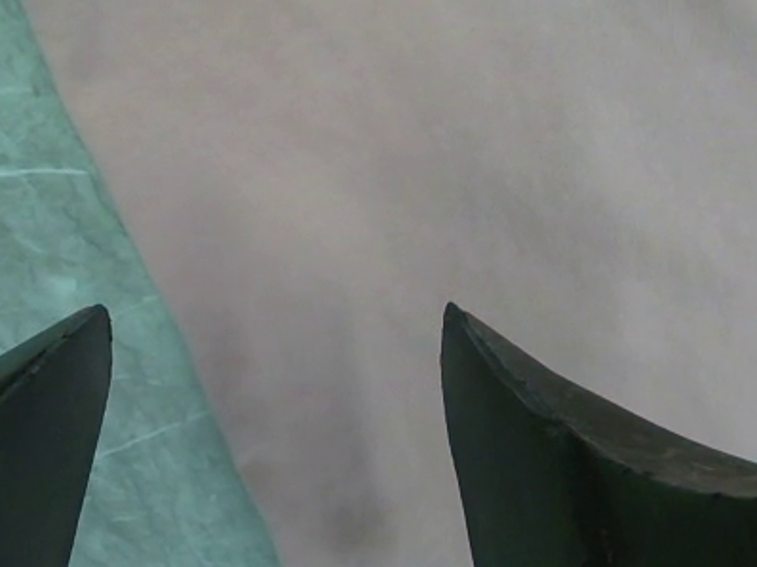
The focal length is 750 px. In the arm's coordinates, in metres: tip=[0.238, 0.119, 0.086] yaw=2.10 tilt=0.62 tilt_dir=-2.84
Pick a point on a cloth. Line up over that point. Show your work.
Cloth: at (525, 50)
Going straight down, the gripper lands at: (242, 225)
Gap right in the picture ~ 0.085 m
Gap up in the picture ~ 0.050 m
Picture right, in the arm's axes = (cos(yaw), sin(yaw)) = (cos(2.10), sin(2.10)) = (-0.505, 0.863)
Picture up, in the arm's axes = (-sin(yaw), cos(yaw)) = (-0.863, -0.505)
Move = gap right * picture right + gap up * picture up = 0.085 * (-0.505, 0.863) + 0.050 * (-0.863, -0.505) = (-0.086, 0.048) m
New position = tip + move = (0.238, 0.119) + (-0.086, 0.048) = (0.152, 0.167) m
Length of the move = sqrt((-0.086)**2 + 0.048**2) = 0.098 m
Lined up to begin with (within 0.02 m)? 0.098 >= 0.02, so no
